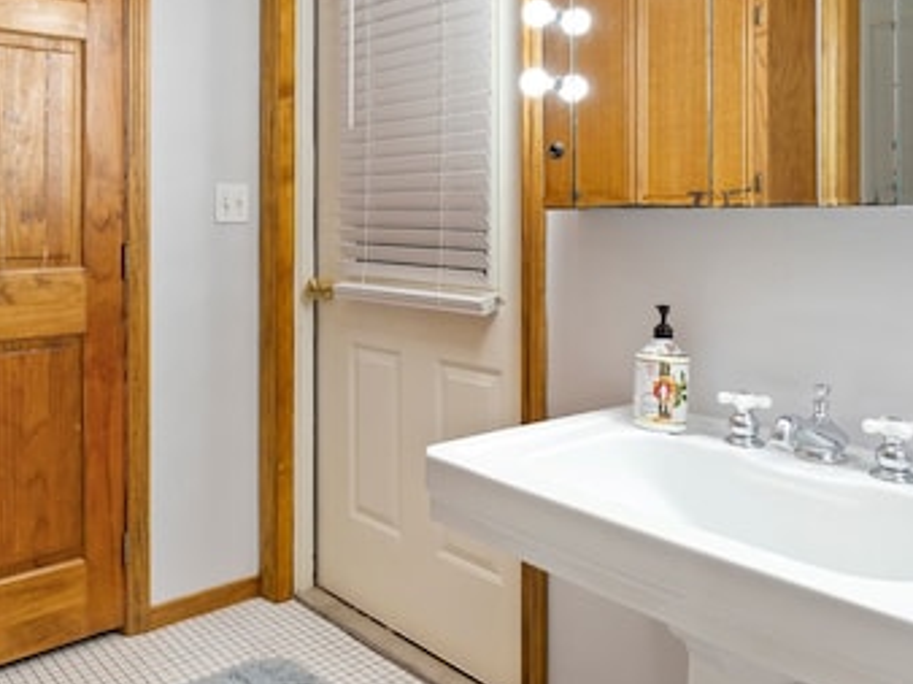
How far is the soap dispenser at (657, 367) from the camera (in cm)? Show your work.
Edge pixels: (665, 304), (659, 429)
True span ≈ 20.5 cm
Span in pixels = sqrt((665 - 659)^2 + (429 - 304)^2) = 125 px
Focal length ≈ 880 px
Depth = focal length * true span / span in pixels = 880 * 20.5 / 125 = 144.3 cm
